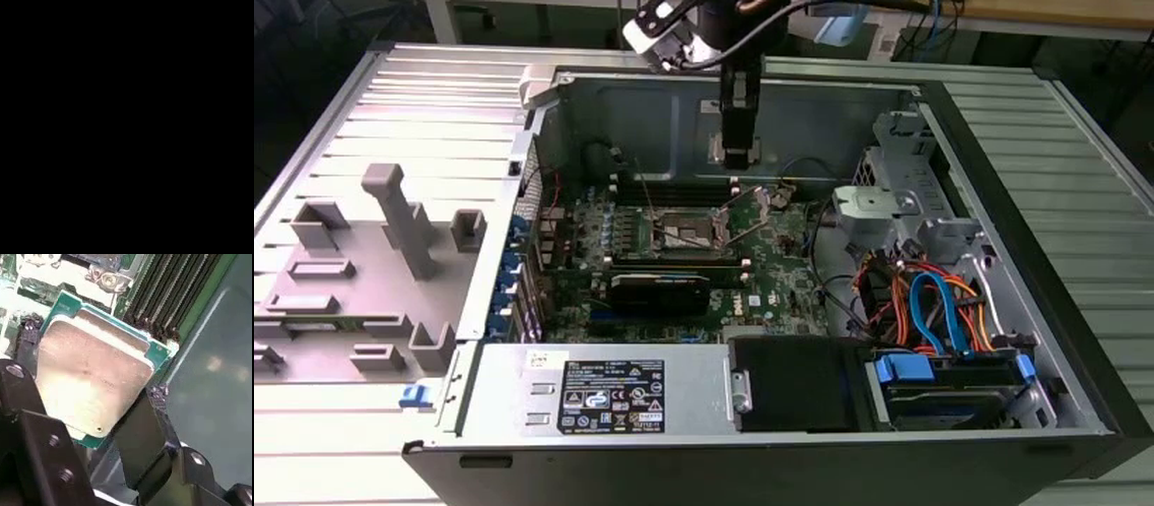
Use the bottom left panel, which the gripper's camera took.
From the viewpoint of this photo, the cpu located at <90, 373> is 14.8 cm away.
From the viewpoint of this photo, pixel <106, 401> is 15.4 cm away.
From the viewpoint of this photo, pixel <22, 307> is 25.7 cm away.
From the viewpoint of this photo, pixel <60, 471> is 7.9 cm away.
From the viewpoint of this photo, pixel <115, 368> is 14.9 cm away.
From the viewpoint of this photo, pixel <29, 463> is 7.7 cm away.
